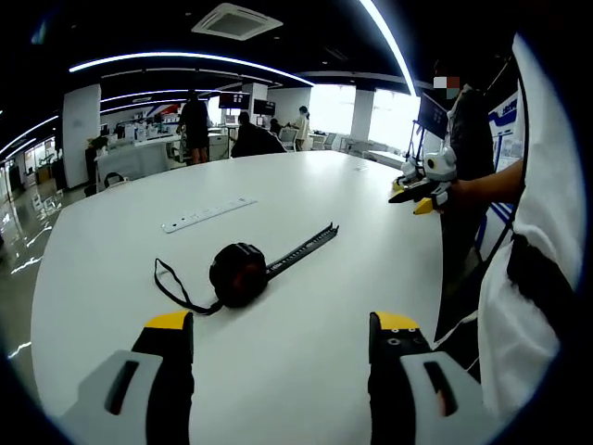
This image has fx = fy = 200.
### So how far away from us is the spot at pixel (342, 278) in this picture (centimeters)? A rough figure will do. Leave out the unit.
35

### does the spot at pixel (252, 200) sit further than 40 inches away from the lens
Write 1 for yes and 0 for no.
0

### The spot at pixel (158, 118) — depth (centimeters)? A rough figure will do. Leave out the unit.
424

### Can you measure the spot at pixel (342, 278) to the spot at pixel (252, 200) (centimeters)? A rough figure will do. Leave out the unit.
38

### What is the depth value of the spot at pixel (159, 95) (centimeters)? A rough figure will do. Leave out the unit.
424

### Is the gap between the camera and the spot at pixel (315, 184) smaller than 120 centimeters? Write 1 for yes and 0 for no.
1

